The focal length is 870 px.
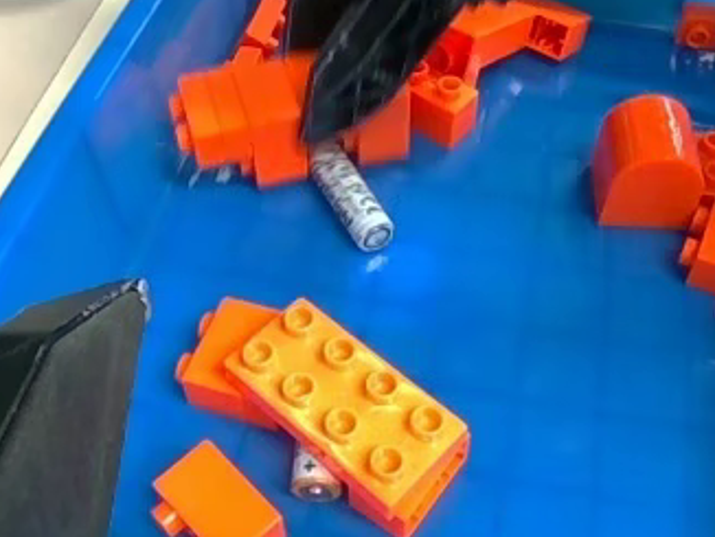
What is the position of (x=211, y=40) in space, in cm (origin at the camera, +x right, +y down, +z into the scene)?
(-5.1, -8.1, 30.7)

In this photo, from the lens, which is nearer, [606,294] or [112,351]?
[112,351]

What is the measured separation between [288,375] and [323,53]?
0.323 ft

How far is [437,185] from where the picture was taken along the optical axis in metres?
0.289

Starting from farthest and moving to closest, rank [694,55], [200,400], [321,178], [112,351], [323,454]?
1. [694,55]
2. [321,178]
3. [200,400]
4. [323,454]
5. [112,351]

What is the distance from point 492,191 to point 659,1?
11.8 centimetres

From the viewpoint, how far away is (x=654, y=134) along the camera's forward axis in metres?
0.262

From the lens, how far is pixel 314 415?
21.2 centimetres

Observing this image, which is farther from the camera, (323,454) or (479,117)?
(479,117)

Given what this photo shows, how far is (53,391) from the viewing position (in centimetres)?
7.5

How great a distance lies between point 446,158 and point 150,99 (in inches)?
3.91

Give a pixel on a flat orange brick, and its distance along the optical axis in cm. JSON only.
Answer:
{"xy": [343, 408], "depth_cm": 21.0}

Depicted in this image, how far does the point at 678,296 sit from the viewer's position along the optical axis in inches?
10.22

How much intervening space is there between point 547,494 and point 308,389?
6.7 centimetres

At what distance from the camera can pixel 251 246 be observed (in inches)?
10.76

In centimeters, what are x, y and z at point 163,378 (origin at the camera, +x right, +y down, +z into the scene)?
(-5.4, 3.1, 24.5)

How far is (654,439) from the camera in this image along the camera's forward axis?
231mm

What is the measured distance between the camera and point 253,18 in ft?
1.059
